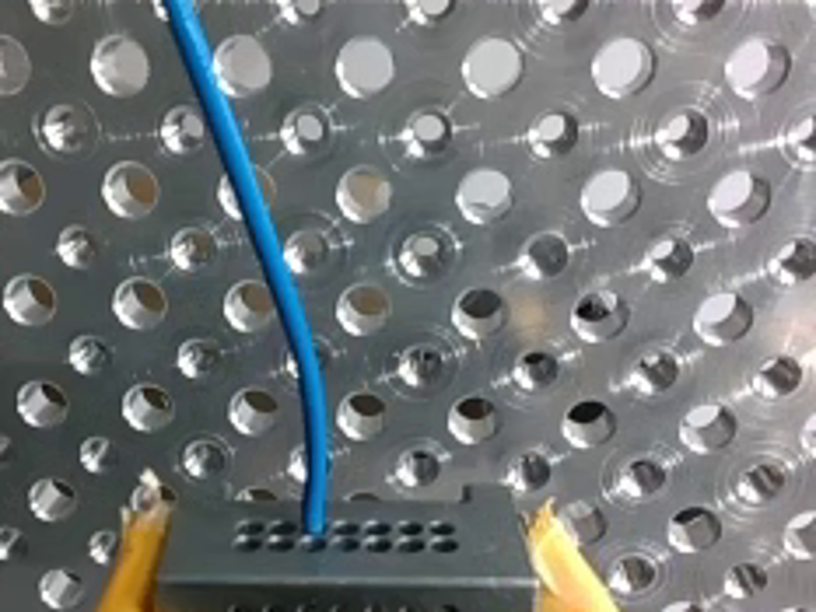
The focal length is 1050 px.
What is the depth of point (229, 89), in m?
0.17
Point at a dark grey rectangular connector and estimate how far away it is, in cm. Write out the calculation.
Location: (415, 578)
Opposite edges: (158, 577), (529, 570)
Size in pixels = √((529 - 158)² + (577 - 570)²) = 371 px
Actual size ≈ 4.1 cm
Depth = focal length × actual size / size in pixels = 1050 × 4.1 / 371 = 11.6 cm
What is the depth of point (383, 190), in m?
0.18
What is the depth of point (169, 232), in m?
0.18
